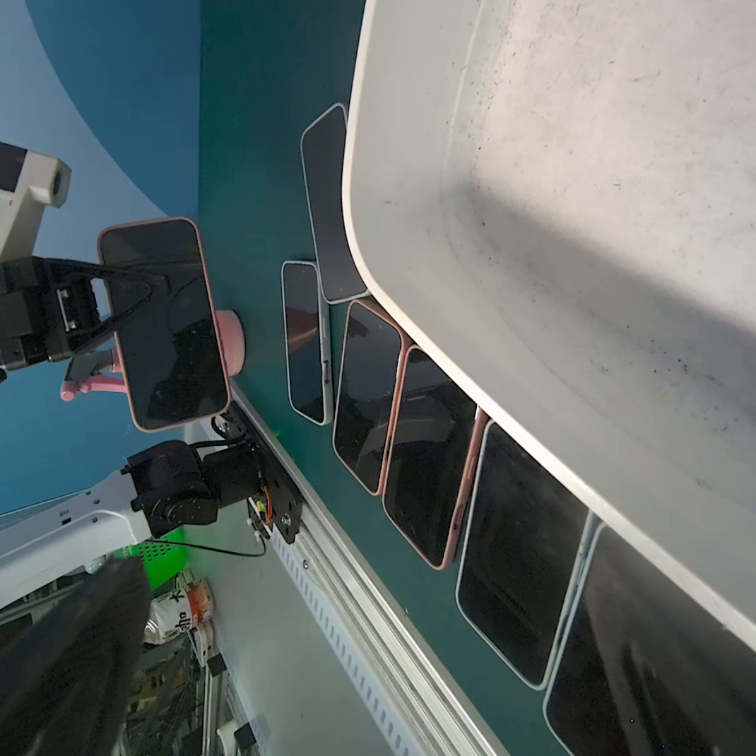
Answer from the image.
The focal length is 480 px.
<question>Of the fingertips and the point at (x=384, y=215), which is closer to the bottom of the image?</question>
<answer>The fingertips are nearer the bottom of the image than the point at (x=384, y=215).</answer>
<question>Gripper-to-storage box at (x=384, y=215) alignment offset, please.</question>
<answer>Aiming the tool tip at the storage box without moving forward requires 14 millimeters to the right and 16 millimeters up.</answer>
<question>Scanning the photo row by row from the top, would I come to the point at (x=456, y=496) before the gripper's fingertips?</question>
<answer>Yes.</answer>
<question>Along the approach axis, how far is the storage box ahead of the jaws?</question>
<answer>Ignoring sideways offset, the storage box is ahead of the fingertips along the tool axis by 214 millimeters.</answer>
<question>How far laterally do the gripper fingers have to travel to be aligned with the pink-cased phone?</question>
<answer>The left/right displacement of the pink-cased phone relative to the tool tip is 142 millimeters to the left.</answer>
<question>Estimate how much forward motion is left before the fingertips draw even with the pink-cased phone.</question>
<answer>In the pointing direction, the distance still to close between the jaws and the pink-cased phone is 250 millimeters.</answer>
